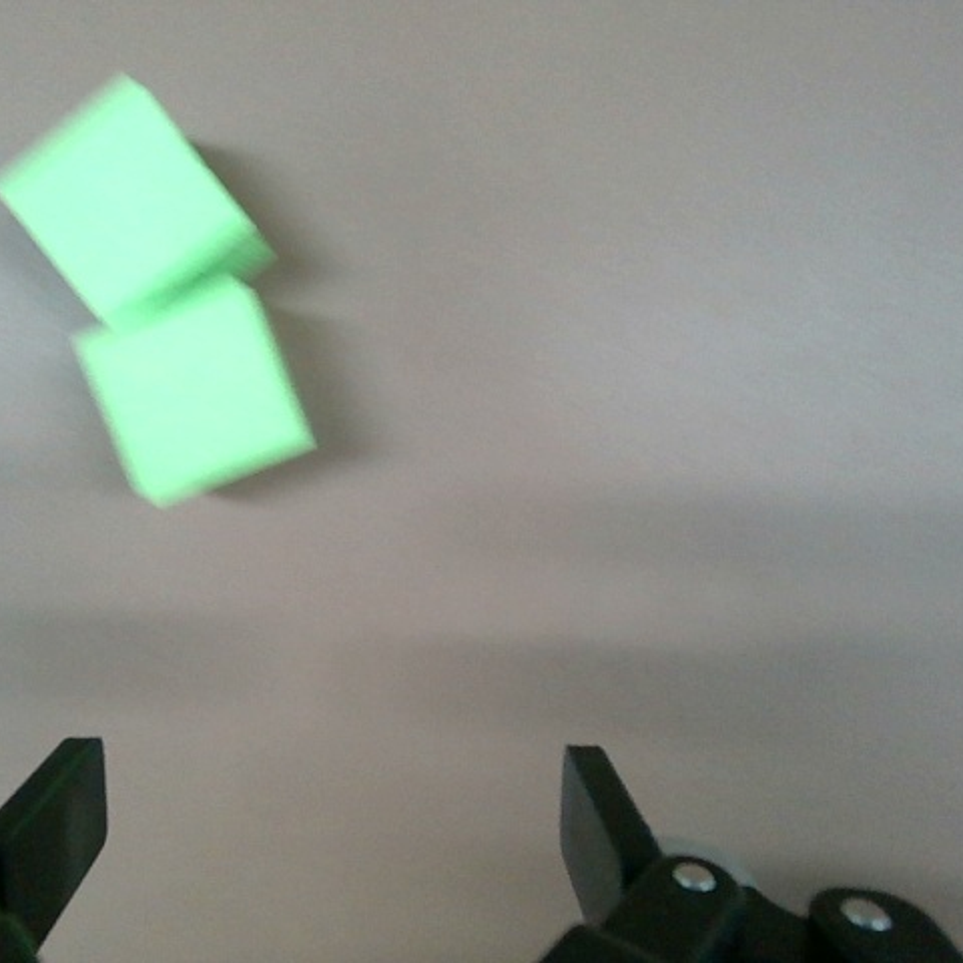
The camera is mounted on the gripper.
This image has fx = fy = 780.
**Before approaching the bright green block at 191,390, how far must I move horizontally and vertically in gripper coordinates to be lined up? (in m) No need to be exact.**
0.06 m left, 0.09 m up

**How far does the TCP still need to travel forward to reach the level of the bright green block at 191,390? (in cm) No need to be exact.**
Around 12 cm

